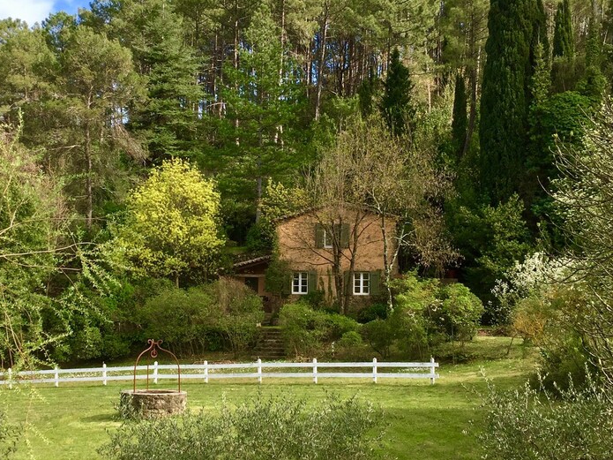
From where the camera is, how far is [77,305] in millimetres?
7204

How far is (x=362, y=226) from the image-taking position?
34.0 metres

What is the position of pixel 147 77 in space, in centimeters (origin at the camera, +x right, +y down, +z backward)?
(-944, -904, -3924)

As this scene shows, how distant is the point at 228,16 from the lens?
52.8m

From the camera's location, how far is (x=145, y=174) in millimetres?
40310

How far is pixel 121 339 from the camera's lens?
30.4 meters

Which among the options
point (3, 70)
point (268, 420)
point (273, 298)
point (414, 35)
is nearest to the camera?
point (268, 420)

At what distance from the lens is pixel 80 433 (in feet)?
58.1

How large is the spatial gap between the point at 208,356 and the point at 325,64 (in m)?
33.2

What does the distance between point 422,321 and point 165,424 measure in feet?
53.0

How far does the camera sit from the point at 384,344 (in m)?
26.9

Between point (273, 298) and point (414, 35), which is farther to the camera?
point (414, 35)

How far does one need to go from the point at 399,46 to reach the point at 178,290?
2991 centimetres

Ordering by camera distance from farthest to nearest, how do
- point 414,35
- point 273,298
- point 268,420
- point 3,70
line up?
1. point 414,35
2. point 3,70
3. point 273,298
4. point 268,420

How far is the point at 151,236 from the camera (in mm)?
32687

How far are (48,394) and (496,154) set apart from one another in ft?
78.7

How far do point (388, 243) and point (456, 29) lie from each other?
24801 millimetres

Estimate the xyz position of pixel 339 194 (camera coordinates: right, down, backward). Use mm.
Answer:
(1528, -1687, -32405)

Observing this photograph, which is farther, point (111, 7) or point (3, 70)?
point (111, 7)

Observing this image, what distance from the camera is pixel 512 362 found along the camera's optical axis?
23992 mm

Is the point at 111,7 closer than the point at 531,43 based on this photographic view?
No

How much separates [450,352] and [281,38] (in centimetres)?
3108

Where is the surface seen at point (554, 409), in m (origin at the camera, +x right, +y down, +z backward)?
(4.09, 2.98, -11.32)
